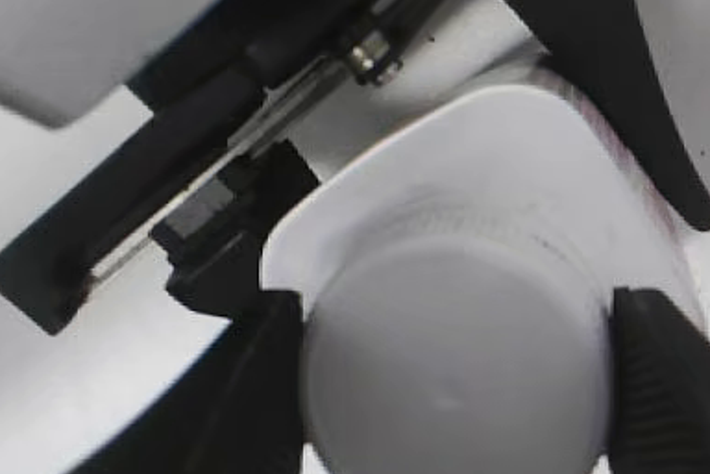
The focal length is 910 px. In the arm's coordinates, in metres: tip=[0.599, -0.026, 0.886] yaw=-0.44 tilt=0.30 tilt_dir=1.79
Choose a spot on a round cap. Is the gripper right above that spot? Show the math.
Round cap: pixel (450, 389)
Where the gripper would land: (459, 359)
Offset right in the picture: about 0.001 m
Offset up in the picture: about 0.004 m
Picture right, in the arm's axes = (cos(yaw), sin(yaw)) = (cos(-0.44), sin(-0.44)) = (0.905, -0.426)
Picture up, in the arm's axes = (-sin(yaw), cos(yaw)) = (0.426, 0.905)
Move = offset right * picture right + offset up * picture up = 0.001 * (0.905, -0.426) + 0.004 * (0.426, 0.905) = (0.003, 0.003) m
New position = tip + move = (0.599, -0.026) + (0.003, 0.003) = (0.602, -0.023) m
Length of the move = sqrt(0.003^2 + 0.003^2) = 0.004 m
Lined up (within 0.02 m)? 0.004 < 0.02, so yes
